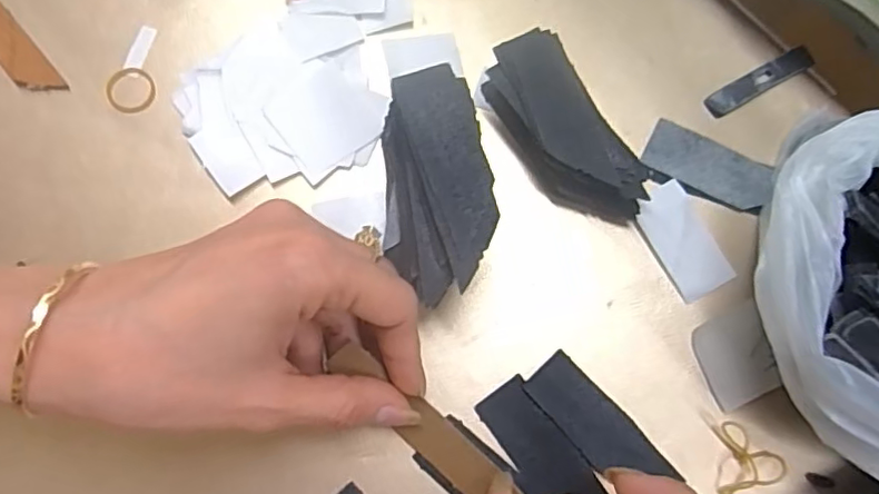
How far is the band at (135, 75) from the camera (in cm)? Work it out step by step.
Opposite edges: (105, 91), (156, 91)
Physical span ≈ 2.2 cm
Apparent span = 156 − 105 = 51 px
Focal length ≈ 650 px
Depth = focal length × physical span ÷ apparent span = 650 × 2.2 ÷ 51 = 28.0 cm
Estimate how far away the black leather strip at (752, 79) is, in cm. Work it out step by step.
Opposite edges: (707, 110), (809, 52)
Physical span ≈ 5.1 cm
Apparent span = √((809 − 707)² + (110 − 52)²) = 117 px
Depth = focal length × physical span ÷ apparent span = 650 × 5.1 ÷ 117 = 28.3 cm
